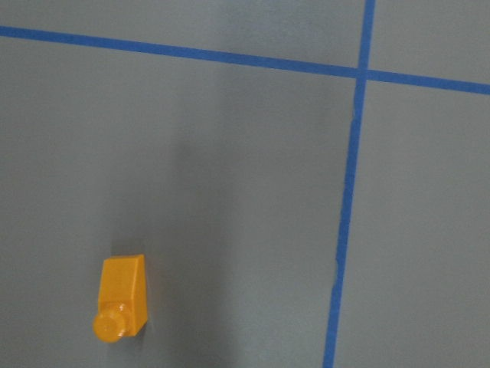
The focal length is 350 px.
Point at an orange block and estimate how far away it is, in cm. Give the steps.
Position in the image: (121, 317)
Edges: (117, 256), (121, 337)
Size in the image = sqrt((121 - 117)**2 + (337 - 256)**2) = 81 px
Real size ~ 6.9 cm
Distance from the camera = focal length * real size / size in the image = 350 * 6.9 / 81 = 29.8 cm
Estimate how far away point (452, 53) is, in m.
0.345
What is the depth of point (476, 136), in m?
0.343
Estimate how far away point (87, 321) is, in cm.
34.0
